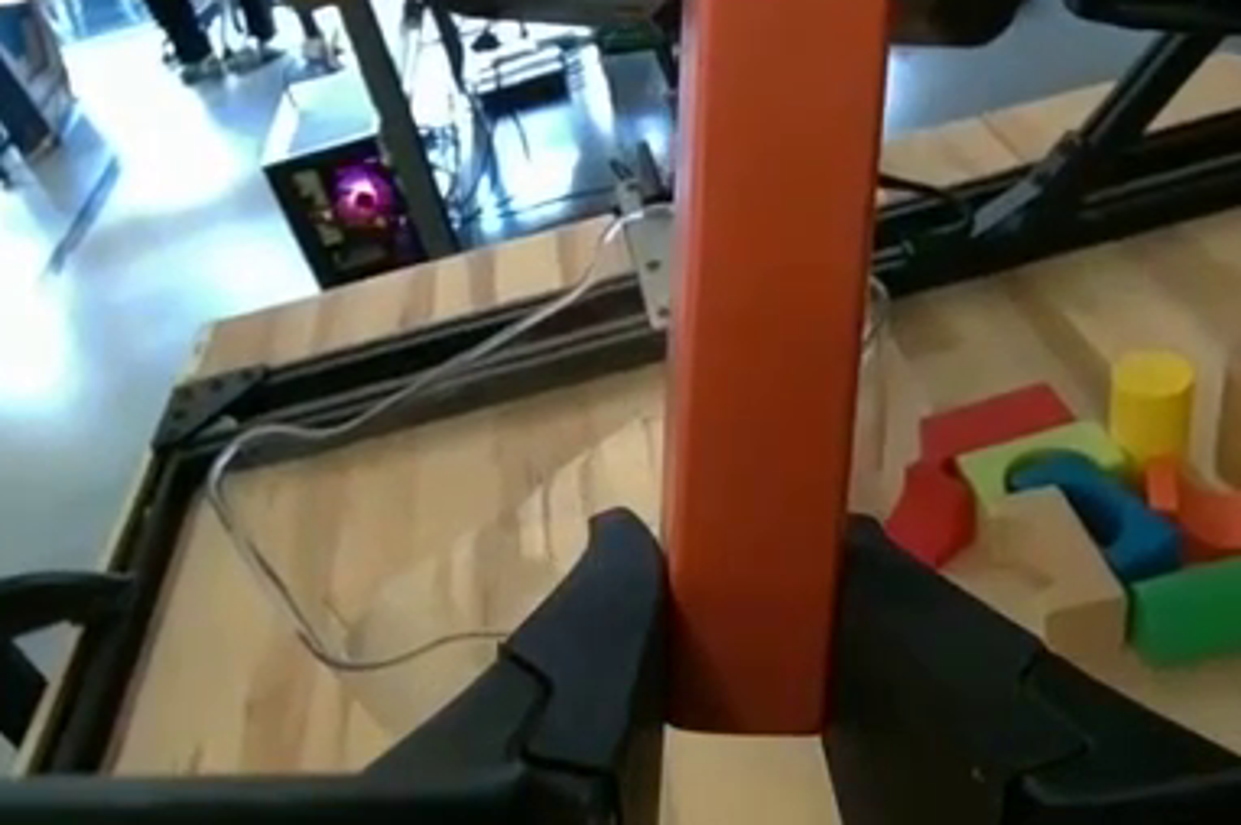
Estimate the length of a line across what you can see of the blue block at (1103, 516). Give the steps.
Physical size ≈ 6.7 cm
Edges: (1037, 461), (1170, 571)
Apparent size = √((1170 − 1037)² + (571 − 461)²) = 173 px
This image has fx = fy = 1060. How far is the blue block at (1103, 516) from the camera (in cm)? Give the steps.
Depth = focal length × physical size / apparent size = 1060 × 6.7 / 173 = 41.1 cm
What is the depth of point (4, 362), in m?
2.661
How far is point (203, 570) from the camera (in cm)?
54.5
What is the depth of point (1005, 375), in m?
0.519
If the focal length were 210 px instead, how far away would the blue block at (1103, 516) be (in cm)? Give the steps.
Depth = focal length × physical size / apparent size = 210 × 6.7 / 173 = 8.1 cm
